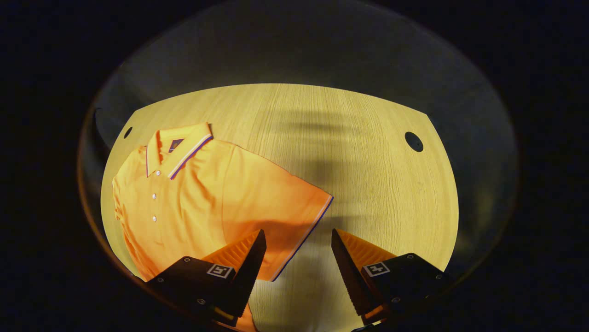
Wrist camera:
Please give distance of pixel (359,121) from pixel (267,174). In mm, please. About 192 mm
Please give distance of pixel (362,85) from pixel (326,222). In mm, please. About 317 mm
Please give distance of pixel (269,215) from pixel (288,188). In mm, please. About 43 mm
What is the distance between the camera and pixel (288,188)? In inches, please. About 7.1 in
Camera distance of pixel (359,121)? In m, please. About 0.238 m
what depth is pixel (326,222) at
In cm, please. About 16.5 cm
